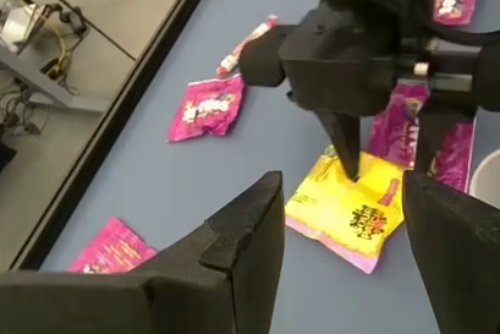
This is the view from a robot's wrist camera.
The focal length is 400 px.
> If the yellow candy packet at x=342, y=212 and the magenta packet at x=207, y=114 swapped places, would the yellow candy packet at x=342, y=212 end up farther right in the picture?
no
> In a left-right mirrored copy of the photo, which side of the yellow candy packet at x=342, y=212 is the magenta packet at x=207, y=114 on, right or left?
right
